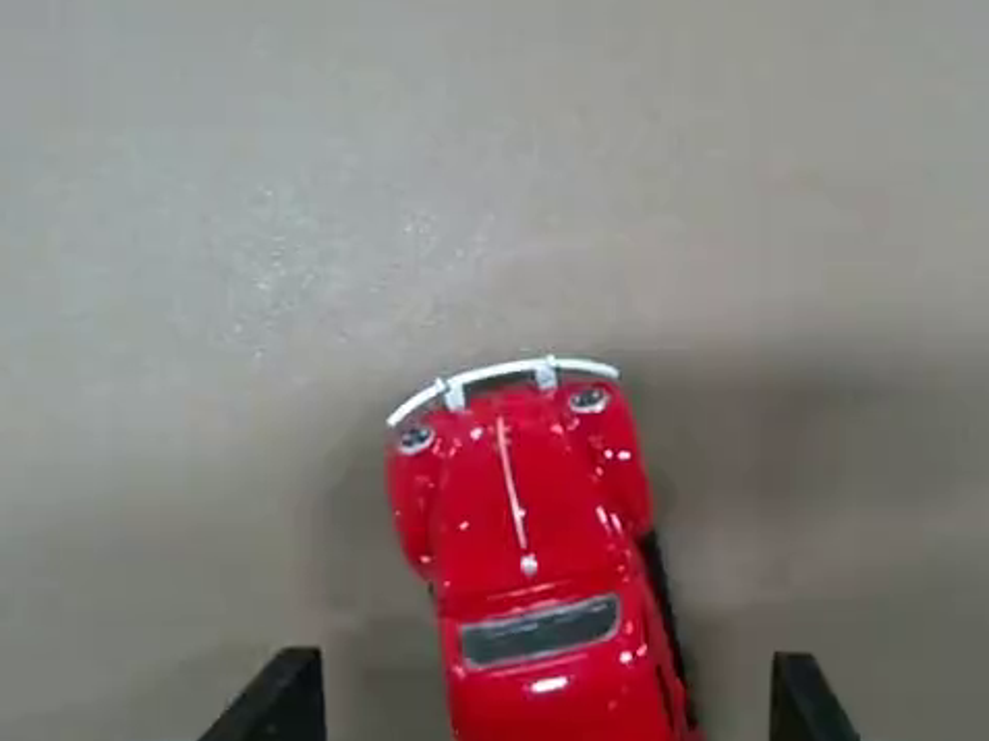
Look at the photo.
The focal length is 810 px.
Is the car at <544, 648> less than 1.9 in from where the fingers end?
Yes
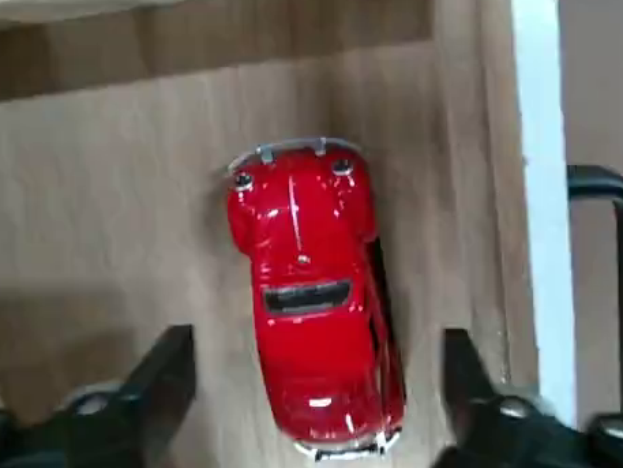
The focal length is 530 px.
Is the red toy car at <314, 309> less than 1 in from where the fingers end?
Yes
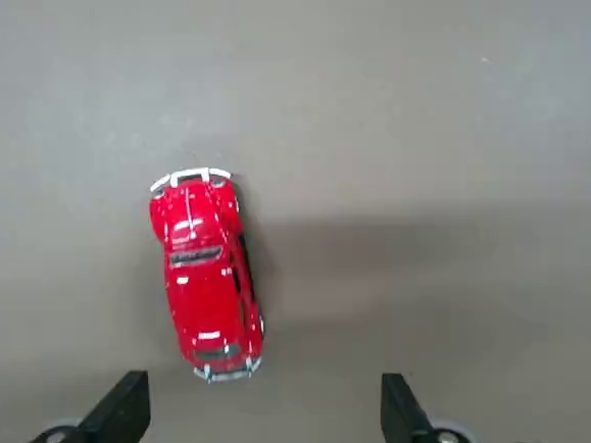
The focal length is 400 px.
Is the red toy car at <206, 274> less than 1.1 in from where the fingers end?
No
